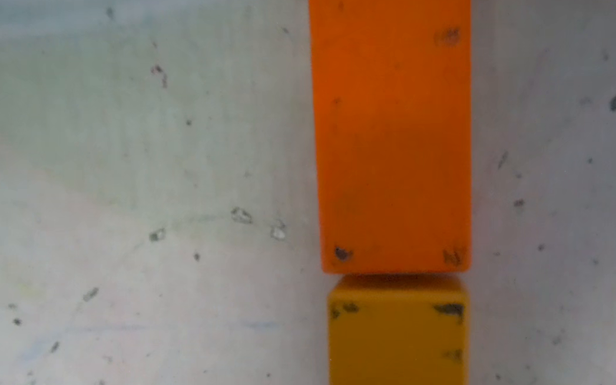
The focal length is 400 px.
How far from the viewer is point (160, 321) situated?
10.6 cm

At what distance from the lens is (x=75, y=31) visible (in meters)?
0.108

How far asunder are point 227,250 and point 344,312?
0.036 metres

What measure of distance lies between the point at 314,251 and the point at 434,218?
0.033 metres

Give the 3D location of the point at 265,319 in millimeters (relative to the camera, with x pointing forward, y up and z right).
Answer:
(98, -29, -10)

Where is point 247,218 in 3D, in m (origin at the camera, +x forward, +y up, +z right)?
(0.098, -0.006, -0.013)

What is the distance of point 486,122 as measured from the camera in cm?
8.0

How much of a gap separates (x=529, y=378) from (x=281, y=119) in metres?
0.079

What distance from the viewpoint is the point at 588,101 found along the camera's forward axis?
0.242 ft

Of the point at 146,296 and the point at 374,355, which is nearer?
the point at 374,355

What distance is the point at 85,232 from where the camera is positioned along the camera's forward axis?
0.361 ft

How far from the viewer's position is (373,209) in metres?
0.073

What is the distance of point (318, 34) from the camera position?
0.074 metres

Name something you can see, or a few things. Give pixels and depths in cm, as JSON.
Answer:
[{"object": "orange bar", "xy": [391, 69], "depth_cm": 7.1}, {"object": "amber bar", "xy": [398, 357], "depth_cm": 7.3}]

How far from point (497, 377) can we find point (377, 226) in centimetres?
4.5

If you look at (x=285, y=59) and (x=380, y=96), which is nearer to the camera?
(x=380, y=96)

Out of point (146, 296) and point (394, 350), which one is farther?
point (146, 296)

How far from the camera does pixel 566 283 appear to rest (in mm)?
76
